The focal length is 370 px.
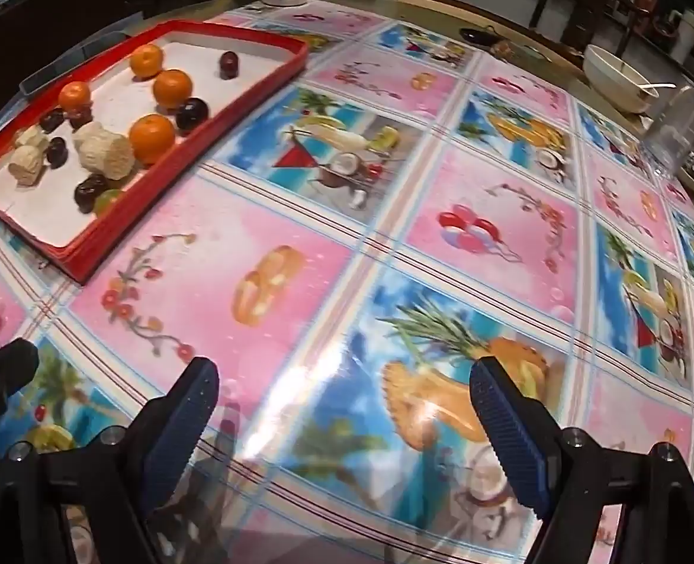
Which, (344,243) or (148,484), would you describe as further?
(344,243)

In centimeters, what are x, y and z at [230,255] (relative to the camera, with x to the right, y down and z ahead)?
(-6.6, -1.5, 19.8)

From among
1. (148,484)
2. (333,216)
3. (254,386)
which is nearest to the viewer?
(148,484)

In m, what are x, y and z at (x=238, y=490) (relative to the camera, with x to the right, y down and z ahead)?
(-0.047, 0.092, 0.136)

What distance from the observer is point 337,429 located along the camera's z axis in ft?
0.52

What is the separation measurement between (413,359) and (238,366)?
8.7 cm

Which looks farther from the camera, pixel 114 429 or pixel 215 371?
pixel 215 371

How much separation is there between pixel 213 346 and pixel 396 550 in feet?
0.43

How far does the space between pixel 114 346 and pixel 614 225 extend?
395 millimetres

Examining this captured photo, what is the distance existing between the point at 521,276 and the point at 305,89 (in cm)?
24.6

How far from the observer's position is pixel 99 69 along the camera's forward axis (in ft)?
0.87

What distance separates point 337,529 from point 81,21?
1.39m

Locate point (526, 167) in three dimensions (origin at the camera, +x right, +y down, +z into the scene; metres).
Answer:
(0.161, -0.101, 0.287)

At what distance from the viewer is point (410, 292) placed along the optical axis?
203mm

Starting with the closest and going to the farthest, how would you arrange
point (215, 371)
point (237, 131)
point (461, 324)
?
point (215, 371) < point (461, 324) < point (237, 131)

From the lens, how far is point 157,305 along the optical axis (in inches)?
6.92

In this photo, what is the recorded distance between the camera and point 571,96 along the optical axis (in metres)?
0.42

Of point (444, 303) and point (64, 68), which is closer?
point (444, 303)

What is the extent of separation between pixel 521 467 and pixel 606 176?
1.230 feet

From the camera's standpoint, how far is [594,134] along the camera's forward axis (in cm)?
36.6

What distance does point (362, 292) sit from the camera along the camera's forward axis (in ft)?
0.65

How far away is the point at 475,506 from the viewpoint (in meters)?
0.14

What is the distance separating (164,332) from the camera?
169mm
